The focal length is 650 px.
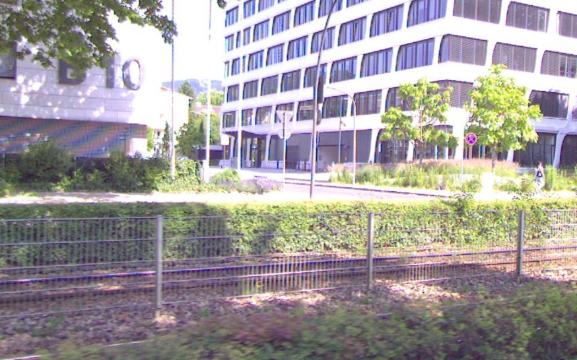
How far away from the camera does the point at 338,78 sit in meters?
65.7

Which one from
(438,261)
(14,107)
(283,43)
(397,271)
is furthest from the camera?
(283,43)

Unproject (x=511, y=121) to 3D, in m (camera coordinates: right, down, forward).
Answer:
(14.72, -3.69, 42.26)

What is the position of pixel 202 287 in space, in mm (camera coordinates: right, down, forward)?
(-925, 1115, 7083)

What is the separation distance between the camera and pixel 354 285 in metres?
7.43

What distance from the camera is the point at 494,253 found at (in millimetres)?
9836

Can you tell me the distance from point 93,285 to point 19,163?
61.5ft

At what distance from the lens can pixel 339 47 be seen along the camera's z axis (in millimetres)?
65321

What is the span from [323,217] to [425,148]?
44074mm

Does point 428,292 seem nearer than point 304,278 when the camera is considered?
Yes

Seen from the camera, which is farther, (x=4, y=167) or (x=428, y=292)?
(x=4, y=167)

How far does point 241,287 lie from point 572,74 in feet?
193

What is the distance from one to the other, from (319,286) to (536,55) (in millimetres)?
54436

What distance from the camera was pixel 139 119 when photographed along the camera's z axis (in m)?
33.4

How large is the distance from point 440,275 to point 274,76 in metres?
71.3

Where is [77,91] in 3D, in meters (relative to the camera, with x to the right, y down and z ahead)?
(-9.99, -4.06, 31.41)

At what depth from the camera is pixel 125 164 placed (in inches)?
991

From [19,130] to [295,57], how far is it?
46483mm

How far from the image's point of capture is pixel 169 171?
86.3ft

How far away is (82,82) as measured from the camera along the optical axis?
31.5m

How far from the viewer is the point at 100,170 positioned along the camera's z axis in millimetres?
26087

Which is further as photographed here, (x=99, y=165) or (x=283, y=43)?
(x=283, y=43)

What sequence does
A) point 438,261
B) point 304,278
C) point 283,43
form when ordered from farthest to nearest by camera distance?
point 283,43
point 438,261
point 304,278
